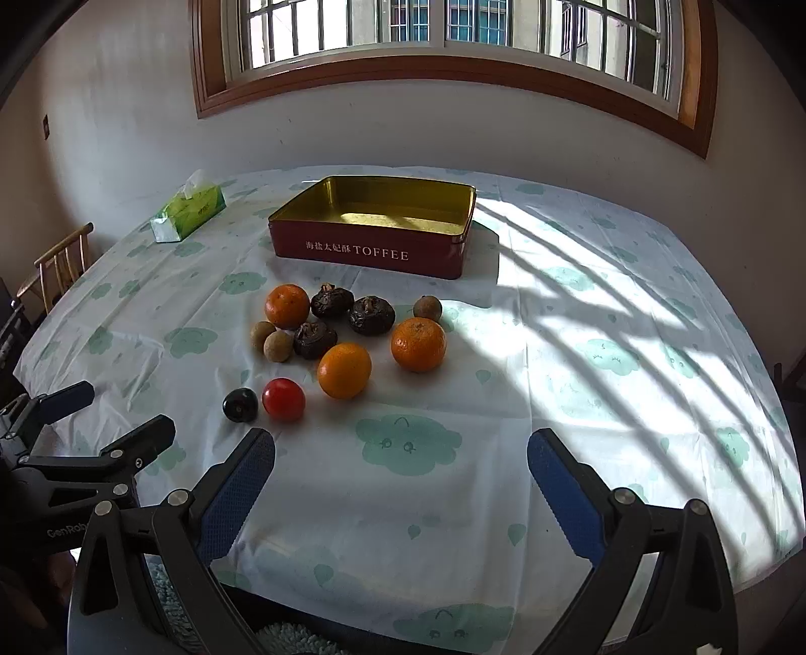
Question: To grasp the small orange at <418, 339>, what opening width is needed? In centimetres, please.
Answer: Approximately 4.1cm.

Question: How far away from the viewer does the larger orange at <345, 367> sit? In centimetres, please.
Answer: Approximately 20.4cm.

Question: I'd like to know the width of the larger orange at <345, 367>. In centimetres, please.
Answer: Approximately 3.5cm.

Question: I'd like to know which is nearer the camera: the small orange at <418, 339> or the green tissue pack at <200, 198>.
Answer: The small orange.

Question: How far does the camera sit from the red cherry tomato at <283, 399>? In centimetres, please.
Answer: Approximately 19.3cm.

